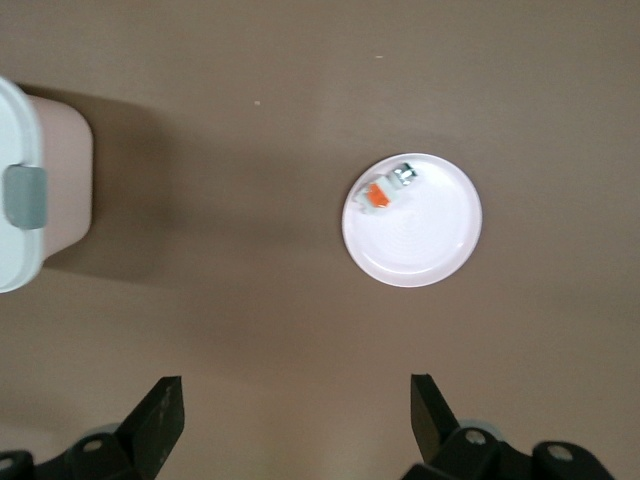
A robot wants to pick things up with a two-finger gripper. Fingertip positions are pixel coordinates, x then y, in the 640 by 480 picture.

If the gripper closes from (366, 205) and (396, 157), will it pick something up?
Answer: No

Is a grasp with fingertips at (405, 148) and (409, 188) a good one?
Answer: Yes

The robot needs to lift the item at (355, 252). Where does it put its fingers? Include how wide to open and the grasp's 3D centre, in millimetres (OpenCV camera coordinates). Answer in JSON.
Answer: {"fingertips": [[354, 269], [372, 253]], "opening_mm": 36, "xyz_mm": [59, 28, 553]}

